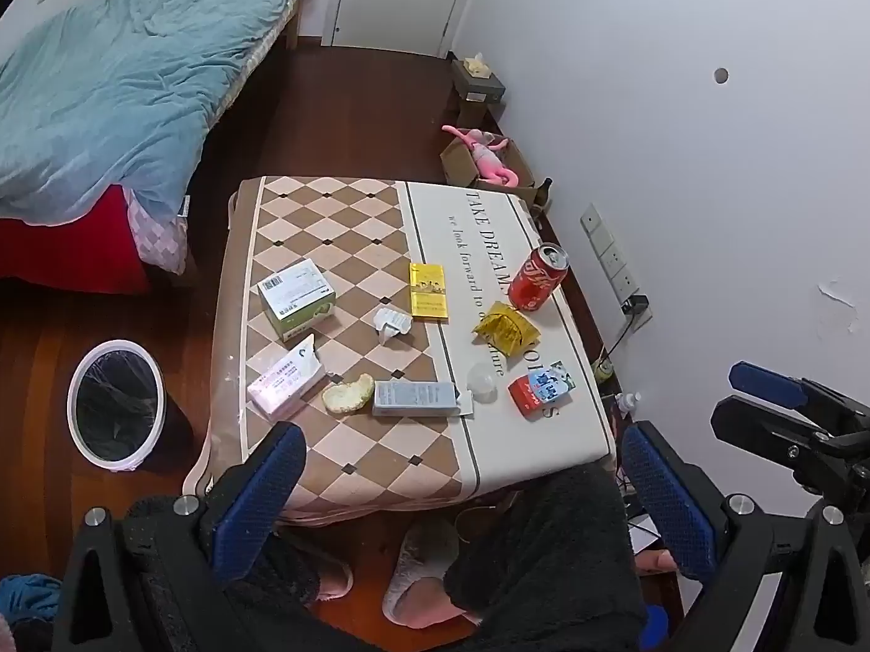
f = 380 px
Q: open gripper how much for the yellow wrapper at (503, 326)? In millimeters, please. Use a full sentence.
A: The width across the yellow wrapper at (503, 326) works out to 80 mm.
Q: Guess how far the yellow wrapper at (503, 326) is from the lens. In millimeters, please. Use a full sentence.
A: Relative to the camera, the yellow wrapper at (503, 326) sits at a depth of 561 mm.
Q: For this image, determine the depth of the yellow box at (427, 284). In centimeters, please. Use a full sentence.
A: The distance between the lens and the yellow box at (427, 284) is 59.4 cm.
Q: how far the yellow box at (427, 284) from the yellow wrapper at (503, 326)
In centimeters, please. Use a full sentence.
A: Going straight from the yellow box at (427, 284) to the yellow wrapper at (503, 326) covers 13.6 cm.
